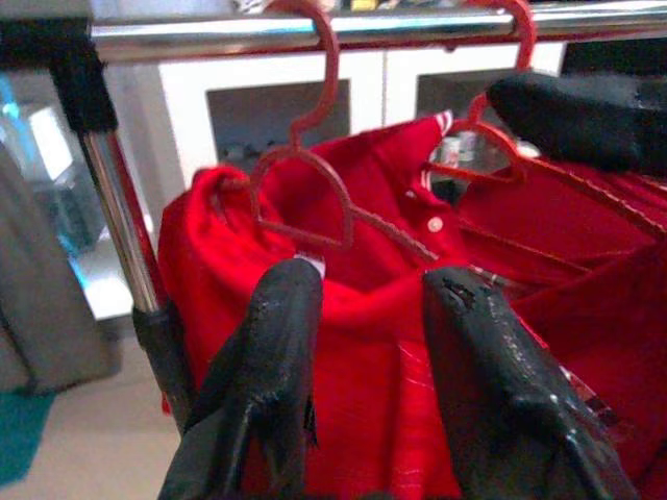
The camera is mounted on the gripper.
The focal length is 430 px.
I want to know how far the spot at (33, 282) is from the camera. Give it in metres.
That's 0.882m.
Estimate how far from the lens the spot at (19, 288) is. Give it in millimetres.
Around 878mm.
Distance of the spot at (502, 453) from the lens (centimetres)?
I'd estimate 6.2cm.
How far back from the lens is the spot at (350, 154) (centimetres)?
Depth: 28.8cm.
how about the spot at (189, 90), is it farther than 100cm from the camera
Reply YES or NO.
NO
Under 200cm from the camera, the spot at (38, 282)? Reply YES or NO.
YES
